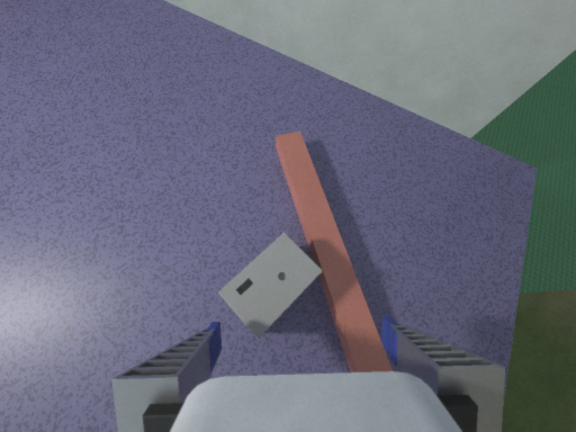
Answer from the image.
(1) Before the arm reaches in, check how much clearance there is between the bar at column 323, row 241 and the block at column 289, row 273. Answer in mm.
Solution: 8 mm
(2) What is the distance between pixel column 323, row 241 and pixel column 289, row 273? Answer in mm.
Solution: 56 mm
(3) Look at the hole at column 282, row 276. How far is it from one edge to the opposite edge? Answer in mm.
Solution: 6 mm
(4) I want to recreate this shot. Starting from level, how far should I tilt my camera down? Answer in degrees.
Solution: 68 degrees
